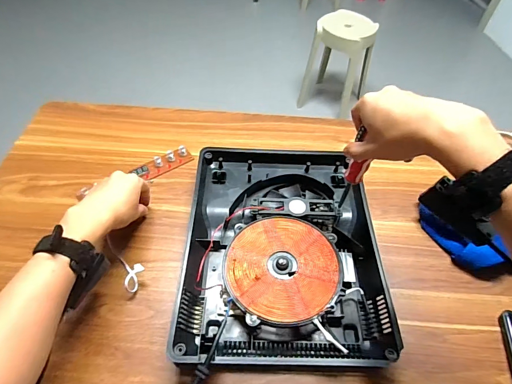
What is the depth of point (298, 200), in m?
0.485
